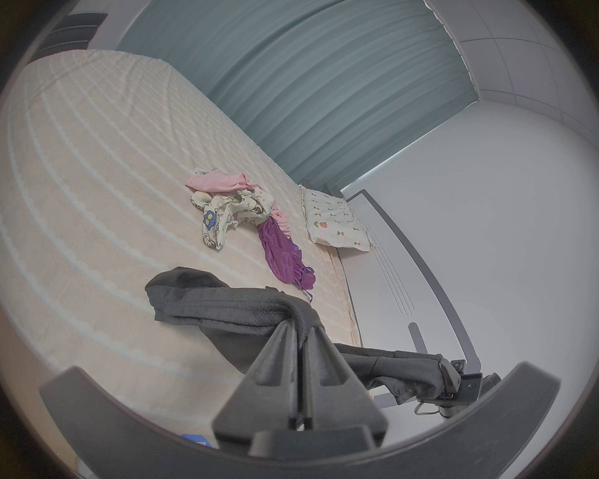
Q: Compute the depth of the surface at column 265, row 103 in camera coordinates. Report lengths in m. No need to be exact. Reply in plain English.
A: Looking through the camera, the surface at column 265, row 103 is about 1.17 m away.
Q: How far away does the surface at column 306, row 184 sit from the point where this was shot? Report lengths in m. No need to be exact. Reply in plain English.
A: The surface at column 306, row 184 has a depth from the camera of 1.70 m.
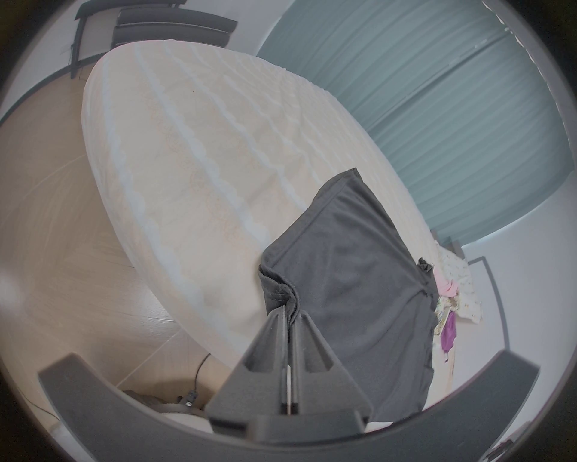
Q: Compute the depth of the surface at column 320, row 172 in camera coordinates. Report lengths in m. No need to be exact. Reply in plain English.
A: Looking through the camera, the surface at column 320, row 172 is about 0.26 m away.
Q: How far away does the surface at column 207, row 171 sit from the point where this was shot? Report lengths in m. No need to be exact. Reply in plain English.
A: The surface at column 207, row 171 has a depth from the camera of 0.14 m.
